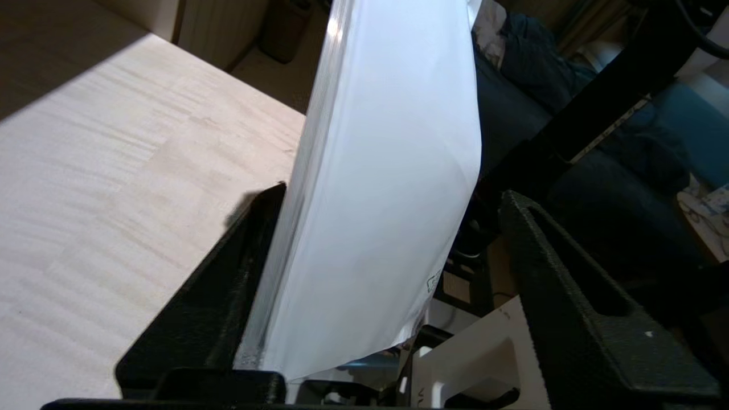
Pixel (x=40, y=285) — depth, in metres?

0.189 metres

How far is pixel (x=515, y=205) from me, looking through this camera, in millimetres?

115 millimetres

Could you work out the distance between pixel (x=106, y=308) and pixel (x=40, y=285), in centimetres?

3.3 centimetres

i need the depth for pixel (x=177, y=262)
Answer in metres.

0.235 metres

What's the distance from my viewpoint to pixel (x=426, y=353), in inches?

19.9 inches

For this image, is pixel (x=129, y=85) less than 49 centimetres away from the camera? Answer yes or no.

yes

